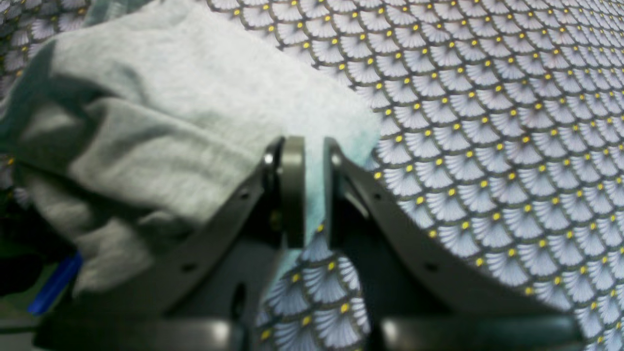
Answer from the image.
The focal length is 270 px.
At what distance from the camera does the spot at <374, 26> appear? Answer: It's roughly 25.7 centimeters from the lens.
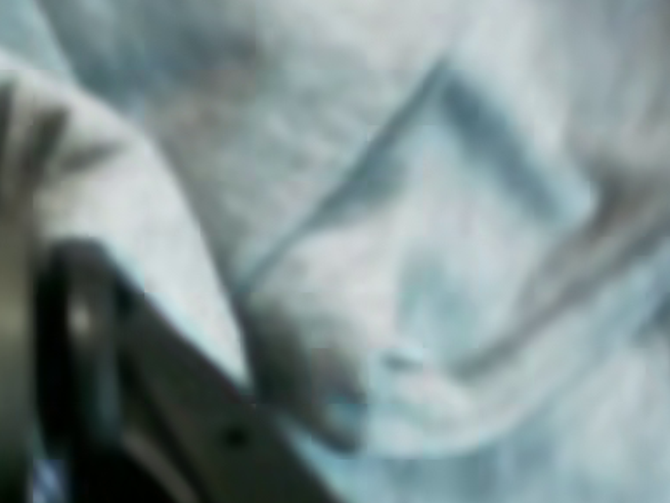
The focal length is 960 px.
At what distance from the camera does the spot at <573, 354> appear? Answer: It's roughly 16.9 centimeters from the lens.
